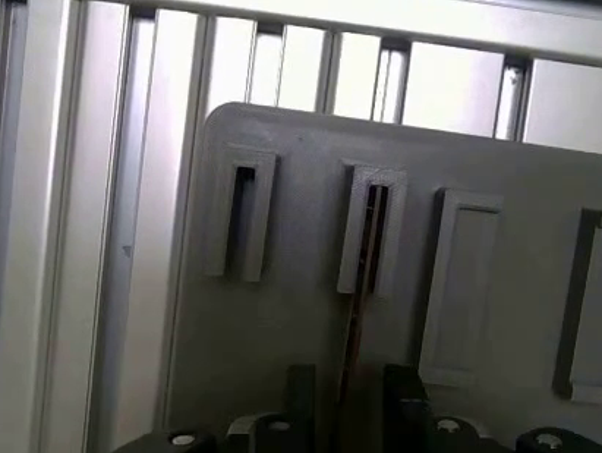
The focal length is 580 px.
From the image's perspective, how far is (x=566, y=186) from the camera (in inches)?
6.91

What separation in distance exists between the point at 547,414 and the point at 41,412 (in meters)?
0.16

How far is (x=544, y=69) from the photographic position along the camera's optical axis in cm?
18.2

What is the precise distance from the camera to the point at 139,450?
0.10 m

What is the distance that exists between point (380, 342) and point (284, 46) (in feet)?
0.32

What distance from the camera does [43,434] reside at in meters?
0.19

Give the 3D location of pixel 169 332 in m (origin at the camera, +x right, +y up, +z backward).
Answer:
(-0.042, -0.034, -0.186)

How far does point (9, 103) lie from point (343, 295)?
0.12m

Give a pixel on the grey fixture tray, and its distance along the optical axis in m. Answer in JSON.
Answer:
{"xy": [495, 163], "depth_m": 0.175}

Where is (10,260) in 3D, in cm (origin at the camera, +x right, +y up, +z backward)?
(-9.2, -1.1, -18.4)

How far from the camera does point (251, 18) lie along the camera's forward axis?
181 mm

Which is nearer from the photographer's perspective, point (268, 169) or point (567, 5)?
point (268, 169)

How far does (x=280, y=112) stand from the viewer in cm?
17.4

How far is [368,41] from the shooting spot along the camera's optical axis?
0.18 meters

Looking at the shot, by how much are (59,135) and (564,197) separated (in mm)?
158

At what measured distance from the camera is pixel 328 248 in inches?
6.90
